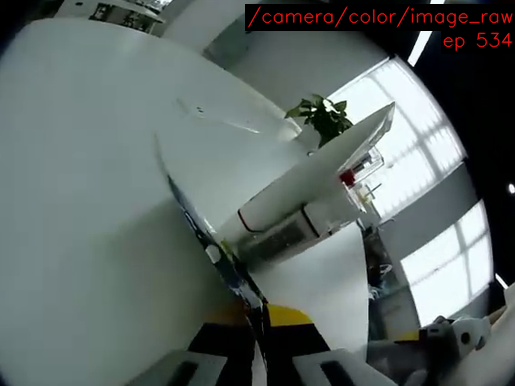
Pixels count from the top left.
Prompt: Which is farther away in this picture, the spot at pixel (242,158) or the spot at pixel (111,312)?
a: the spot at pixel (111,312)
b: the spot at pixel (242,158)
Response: b

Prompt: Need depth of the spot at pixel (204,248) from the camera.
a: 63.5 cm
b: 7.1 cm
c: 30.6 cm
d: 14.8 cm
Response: d

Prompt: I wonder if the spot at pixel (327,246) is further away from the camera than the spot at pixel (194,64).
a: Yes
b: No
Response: b

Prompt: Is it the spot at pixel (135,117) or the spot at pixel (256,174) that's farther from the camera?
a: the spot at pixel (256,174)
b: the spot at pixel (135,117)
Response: a

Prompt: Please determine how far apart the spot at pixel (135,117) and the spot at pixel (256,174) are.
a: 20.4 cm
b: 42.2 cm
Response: a

